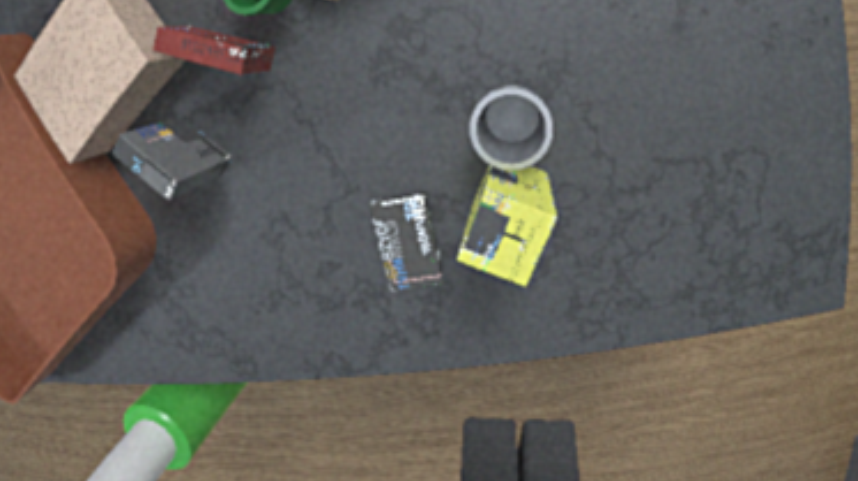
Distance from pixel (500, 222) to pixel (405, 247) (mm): 146
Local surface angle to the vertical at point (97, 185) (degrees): 0
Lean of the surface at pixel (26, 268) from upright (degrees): 90
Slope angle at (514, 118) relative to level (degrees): 0
